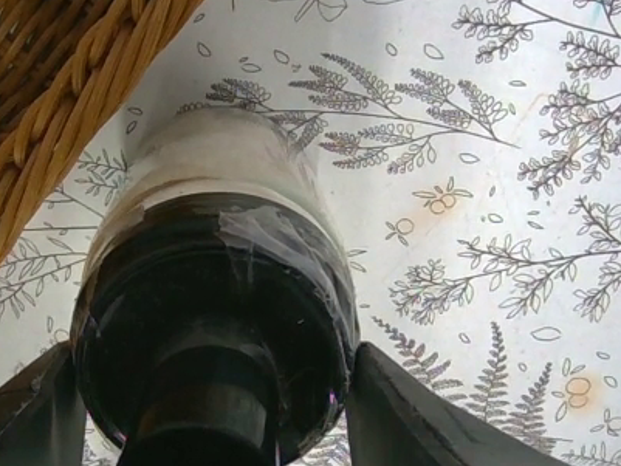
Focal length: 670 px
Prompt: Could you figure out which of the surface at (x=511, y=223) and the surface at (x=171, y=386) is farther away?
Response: The surface at (x=511, y=223).

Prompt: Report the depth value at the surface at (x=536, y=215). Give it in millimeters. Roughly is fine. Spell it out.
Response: Two hundred forty-one millimetres.

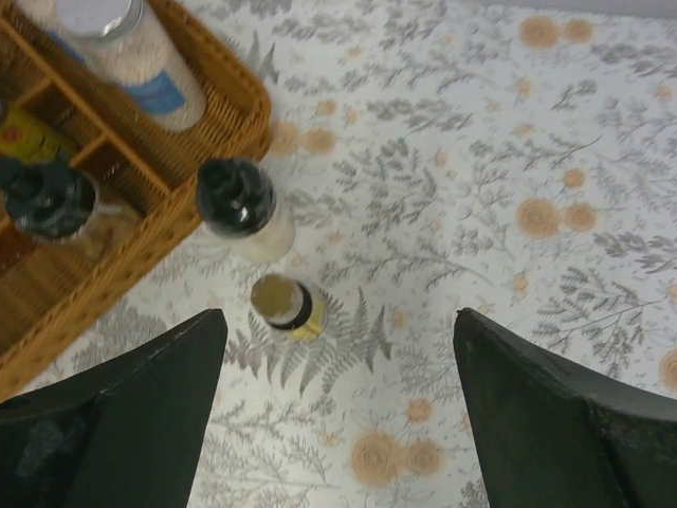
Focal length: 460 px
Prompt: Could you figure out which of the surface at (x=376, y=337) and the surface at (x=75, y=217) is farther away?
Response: The surface at (x=376, y=337).

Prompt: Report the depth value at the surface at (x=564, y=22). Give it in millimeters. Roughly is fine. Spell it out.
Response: Four hundred seventy-seven millimetres.

